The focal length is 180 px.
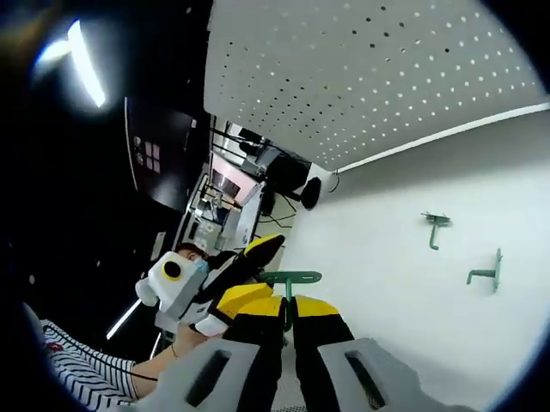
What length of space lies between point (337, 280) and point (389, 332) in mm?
152

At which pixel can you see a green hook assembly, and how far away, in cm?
(290, 279), 13.0 cm

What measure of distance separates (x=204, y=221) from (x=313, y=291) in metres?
5.248

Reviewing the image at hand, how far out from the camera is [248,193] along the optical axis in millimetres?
800

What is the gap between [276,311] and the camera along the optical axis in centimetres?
8.5

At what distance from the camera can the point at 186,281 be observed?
0.183m

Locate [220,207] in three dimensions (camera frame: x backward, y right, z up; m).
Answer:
(-4.399, -1.651, 0.092)

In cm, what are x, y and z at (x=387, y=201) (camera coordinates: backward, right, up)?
(-27.6, 17.3, 1.6)

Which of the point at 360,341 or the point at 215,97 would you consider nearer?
the point at 360,341

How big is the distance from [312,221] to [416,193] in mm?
302

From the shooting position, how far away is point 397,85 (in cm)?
15.8

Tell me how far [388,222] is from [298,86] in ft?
0.840

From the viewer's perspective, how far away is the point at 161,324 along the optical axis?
3.640 m

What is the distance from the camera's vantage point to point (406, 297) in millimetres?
176

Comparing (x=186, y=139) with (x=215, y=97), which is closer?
(x=215, y=97)

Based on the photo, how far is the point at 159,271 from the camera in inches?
6.53

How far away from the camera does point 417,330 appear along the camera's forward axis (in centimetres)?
13.7

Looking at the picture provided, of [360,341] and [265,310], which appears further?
[265,310]
